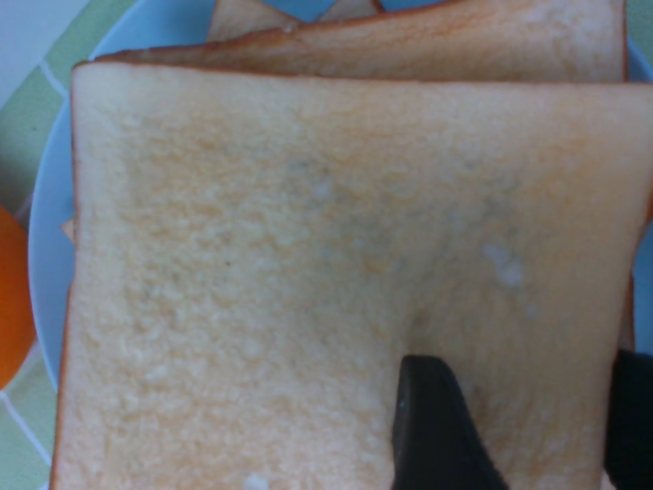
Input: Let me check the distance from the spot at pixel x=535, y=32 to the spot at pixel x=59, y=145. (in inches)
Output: About 6 in, straight-line.
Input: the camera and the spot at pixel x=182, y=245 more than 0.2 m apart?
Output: No.
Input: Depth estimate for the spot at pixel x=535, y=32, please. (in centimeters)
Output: It's 12 cm away.
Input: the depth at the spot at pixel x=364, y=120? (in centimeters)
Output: The camera is 11 cm from the spot at pixel x=364, y=120.
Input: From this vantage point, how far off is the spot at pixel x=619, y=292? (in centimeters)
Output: Estimated at 11 cm.
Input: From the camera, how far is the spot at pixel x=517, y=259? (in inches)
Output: About 4 in.
